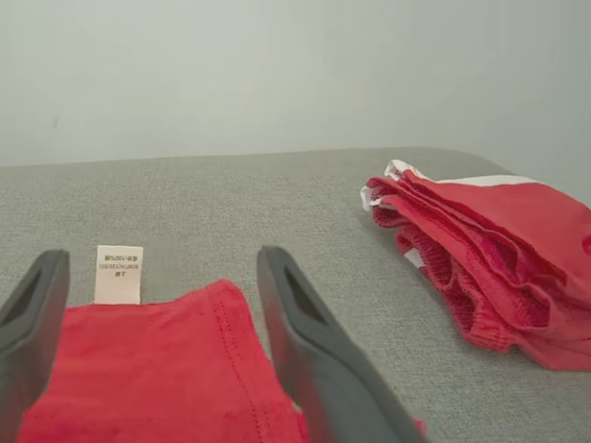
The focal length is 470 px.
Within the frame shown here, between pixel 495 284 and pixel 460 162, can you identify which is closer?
pixel 495 284

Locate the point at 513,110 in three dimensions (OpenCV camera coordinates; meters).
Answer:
(0.290, -0.150, 0.741)

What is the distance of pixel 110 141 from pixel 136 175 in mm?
226

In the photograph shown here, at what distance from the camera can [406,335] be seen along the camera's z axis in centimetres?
26.7

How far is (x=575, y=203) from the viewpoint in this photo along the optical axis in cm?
37.5

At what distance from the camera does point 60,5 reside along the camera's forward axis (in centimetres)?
52.0

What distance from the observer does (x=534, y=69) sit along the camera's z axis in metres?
0.719

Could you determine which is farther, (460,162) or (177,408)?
(460,162)

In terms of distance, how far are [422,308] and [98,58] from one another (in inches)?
19.08

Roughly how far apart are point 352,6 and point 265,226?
387 millimetres

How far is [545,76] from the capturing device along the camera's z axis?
728 millimetres

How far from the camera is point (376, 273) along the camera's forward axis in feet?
1.024

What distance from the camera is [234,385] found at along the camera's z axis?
21.1 centimetres

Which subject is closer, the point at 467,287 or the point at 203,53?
the point at 467,287

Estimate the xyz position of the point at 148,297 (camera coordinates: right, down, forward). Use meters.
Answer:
(-0.084, 0.044, 0.262)

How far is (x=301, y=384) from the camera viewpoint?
8.3cm

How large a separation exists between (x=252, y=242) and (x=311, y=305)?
23.2cm

